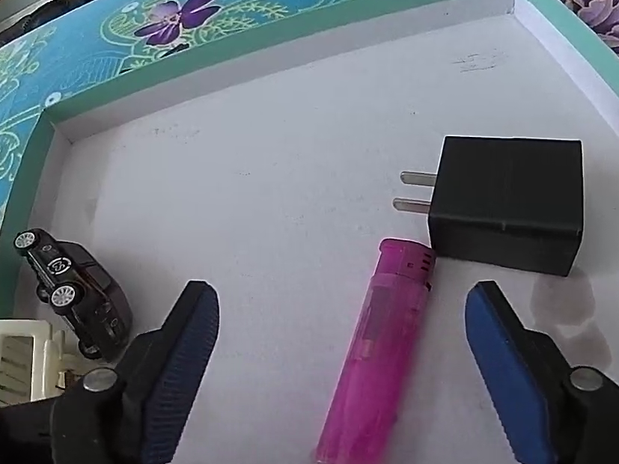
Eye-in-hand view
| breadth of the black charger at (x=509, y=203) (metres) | 0.043 |
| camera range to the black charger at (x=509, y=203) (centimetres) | 14.0 |
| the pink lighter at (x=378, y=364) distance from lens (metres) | 0.133 |
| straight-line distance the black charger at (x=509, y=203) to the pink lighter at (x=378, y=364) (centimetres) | 6.5 |
